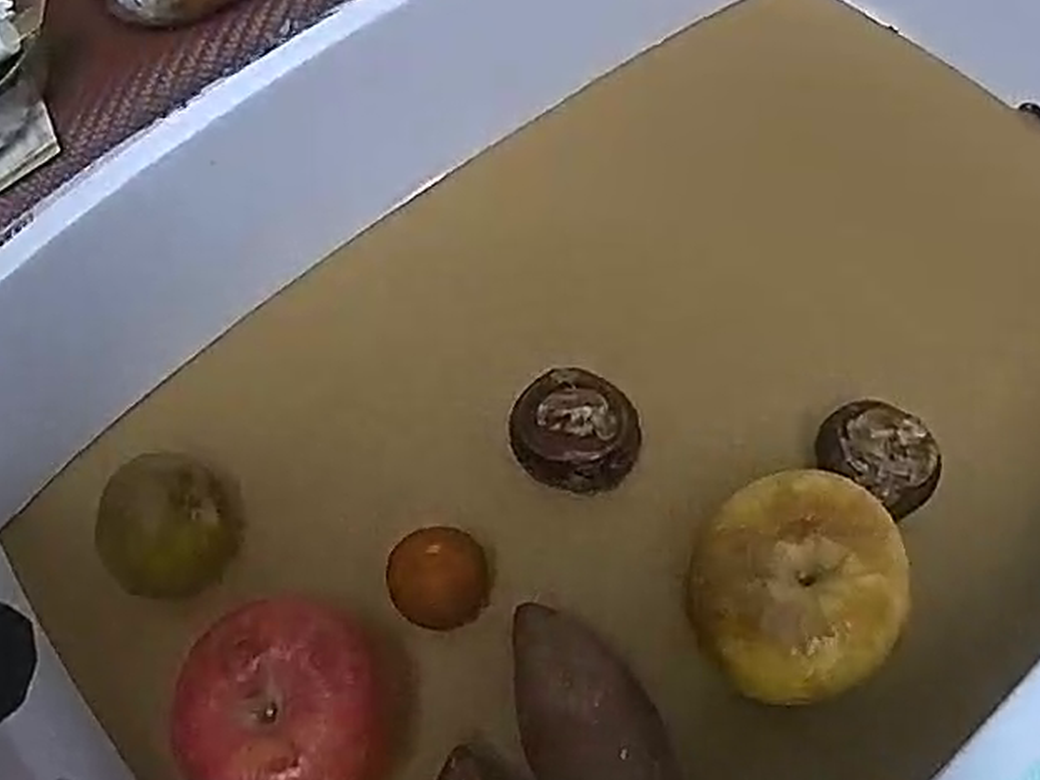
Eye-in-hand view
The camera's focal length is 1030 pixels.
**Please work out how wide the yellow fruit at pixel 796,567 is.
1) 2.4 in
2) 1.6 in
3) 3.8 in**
1

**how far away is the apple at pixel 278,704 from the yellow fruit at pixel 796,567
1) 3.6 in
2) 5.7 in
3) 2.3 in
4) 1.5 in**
2

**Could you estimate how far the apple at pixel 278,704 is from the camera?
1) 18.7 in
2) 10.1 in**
2

